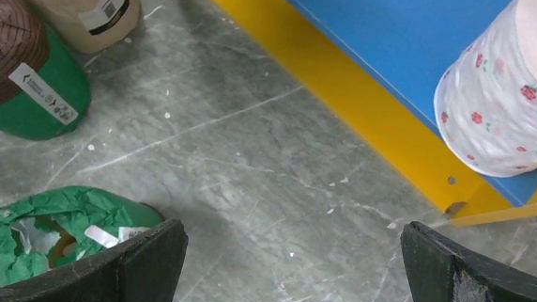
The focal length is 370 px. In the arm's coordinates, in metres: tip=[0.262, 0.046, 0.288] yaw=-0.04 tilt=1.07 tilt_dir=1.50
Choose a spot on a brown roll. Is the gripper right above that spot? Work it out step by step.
Brown roll: at (23, 40)
Spot straight below the gripper: (289, 243)
Error right in the picture ~ -0.241 m
Error up in the picture ~ 0.172 m
Picture right, in the arm's axes = (cos(yaw), sin(yaw)) = (cos(-0.04), sin(-0.04)) = (0.999, -0.040)
Picture up, in the arm's axes = (-sin(yaw), cos(yaw)) = (0.040, 0.999)
Move = error right * picture right + error up * picture up = -0.241 * (0.999, -0.040) + 0.172 * (0.040, 0.999) = (-0.234, 0.181) m
Target = tip + move = (0.262, 0.046) + (-0.234, 0.181) = (0.028, 0.227) m
Distance to move = sqrt((-0.234)**2 + 0.181**2) = 0.296 m
Lined up (within 0.02 m)? 0.296 >= 0.02, so no
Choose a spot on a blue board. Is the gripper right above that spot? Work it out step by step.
Blue board: at (404, 17)
Spot straight below the gripper: (289, 243)
Error right in the picture ~ 0.097 m
Error up in the picture ~ 0.194 m
Picture right, in the arm's axes = (cos(yaw), sin(yaw)) = (cos(-0.04), sin(-0.04)) = (0.999, -0.040)
Picture up, in the arm's axes = (-sin(yaw), cos(yaw)) = (0.040, 0.999)
Move = error right * picture right + error up * picture up = 0.097 * (0.999, -0.040) + 0.194 * (0.040, 0.999) = (0.105, 0.190) m
Target = tip + move = (0.262, 0.046) + (0.105, 0.190) = (0.367, 0.236) m
Distance to move = sqrt(0.105**2 + 0.190**2) = 0.217 m
Lined up (within 0.02 m)? 0.217 >= 0.02, so no
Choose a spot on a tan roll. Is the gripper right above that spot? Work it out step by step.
Tan roll: at (92, 9)
Spot straight below the gripper: (289, 243)
Error right in the picture ~ -0.214 m
Error up in the picture ~ 0.241 m
Picture right, in the arm's axes = (cos(yaw), sin(yaw)) = (cos(-0.04), sin(-0.04)) = (0.999, -0.040)
Picture up, in the arm's axes = (-sin(yaw), cos(yaw)) = (0.040, 0.999)
Move = error right * picture right + error up * picture up = -0.214 * (0.999, -0.040) + 0.241 * (0.040, 0.999) = (-0.204, 0.249) m
Target = tip + move = (0.262, 0.046) + (-0.204, 0.249) = (0.058, 0.295) m
Distance to move = sqrt((-0.204)**2 + 0.249**2) = 0.322 m
Lined up (within 0.02 m)? 0.322 >= 0.02, so no
